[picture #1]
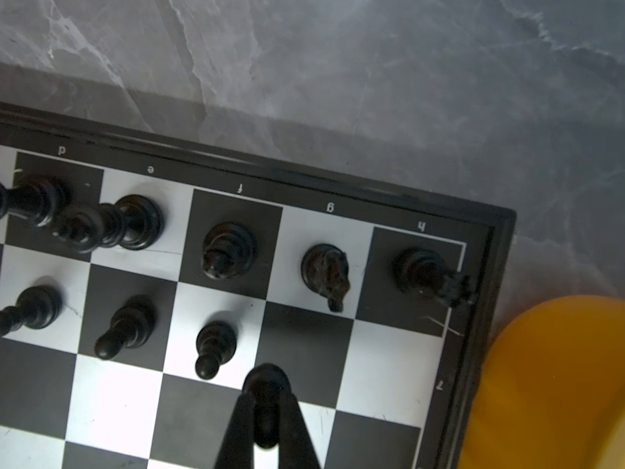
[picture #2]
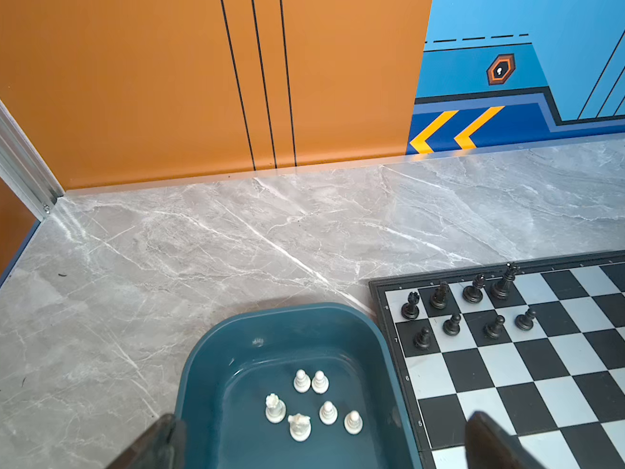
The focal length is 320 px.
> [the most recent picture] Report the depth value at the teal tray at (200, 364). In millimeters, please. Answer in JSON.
{"estimate_mm": 263}
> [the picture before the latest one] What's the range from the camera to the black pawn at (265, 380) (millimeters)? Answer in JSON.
{"estimate_mm": 100}
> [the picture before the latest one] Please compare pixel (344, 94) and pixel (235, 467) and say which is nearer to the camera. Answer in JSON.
{"estimate": "pixel (235, 467)"}
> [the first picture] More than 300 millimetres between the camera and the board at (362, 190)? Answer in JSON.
{"estimate": false}
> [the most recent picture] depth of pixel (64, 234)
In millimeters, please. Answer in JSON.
{"estimate_mm": 458}
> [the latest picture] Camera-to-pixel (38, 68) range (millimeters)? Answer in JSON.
{"estimate_mm": 442}
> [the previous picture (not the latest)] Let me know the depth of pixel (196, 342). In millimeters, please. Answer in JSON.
{"estimate_mm": 117}
